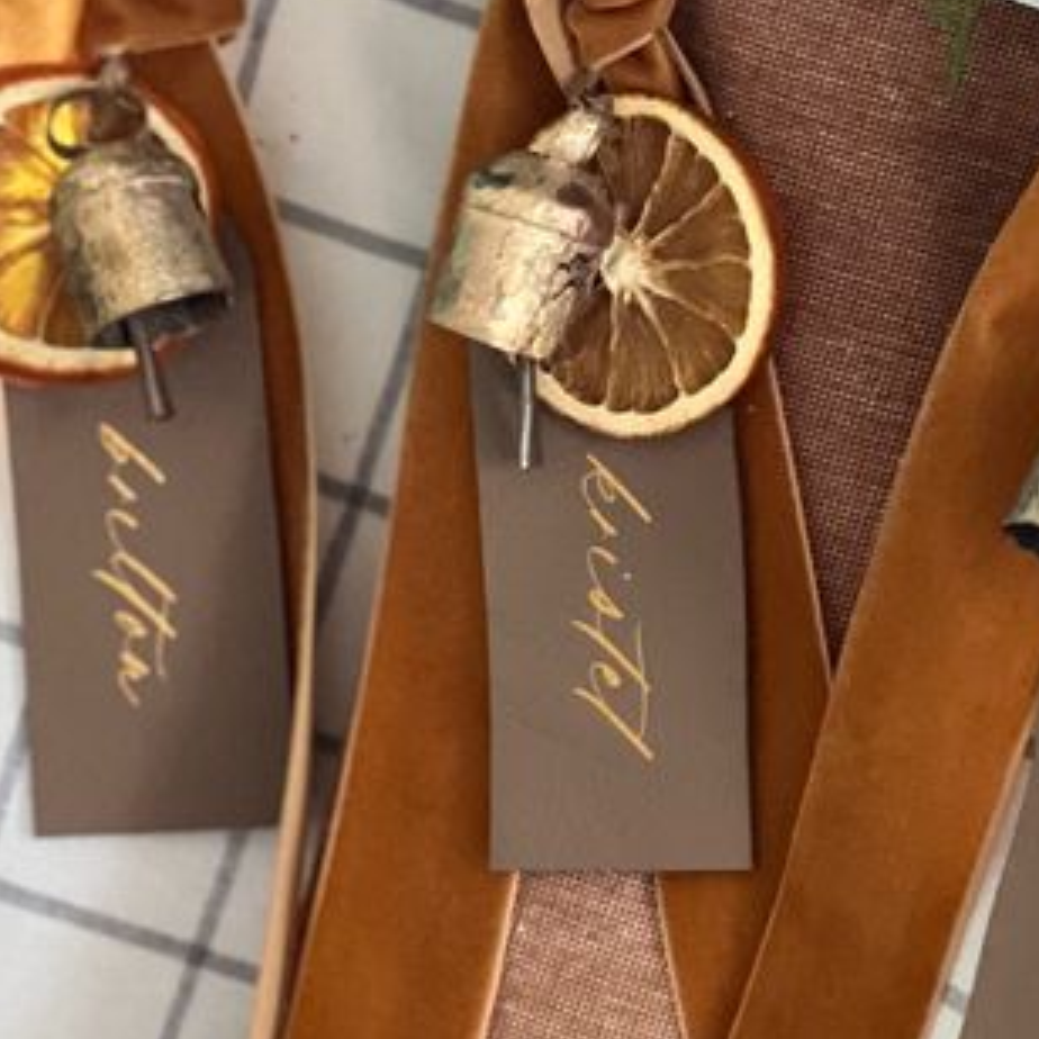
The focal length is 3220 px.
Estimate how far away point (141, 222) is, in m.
0.726
